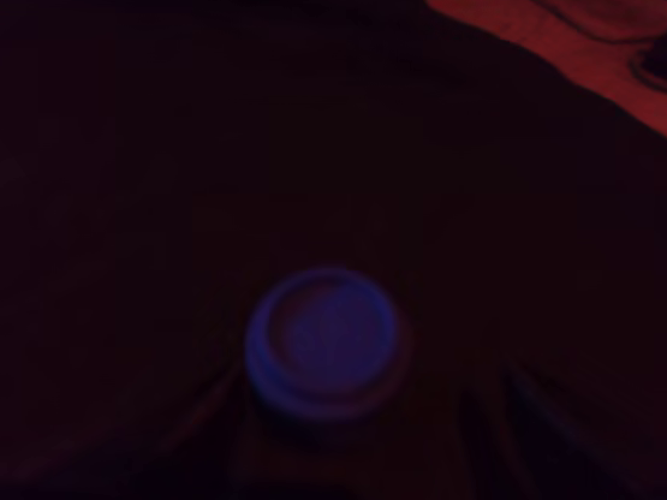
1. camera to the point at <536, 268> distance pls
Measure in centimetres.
Approximately 19.5 centimetres.
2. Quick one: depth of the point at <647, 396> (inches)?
Approximately 6.4 inches.
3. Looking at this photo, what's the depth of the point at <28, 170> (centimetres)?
Approximately 19.1 centimetres.
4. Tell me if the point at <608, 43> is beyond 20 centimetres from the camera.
Yes.
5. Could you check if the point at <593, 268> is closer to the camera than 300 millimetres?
Yes.
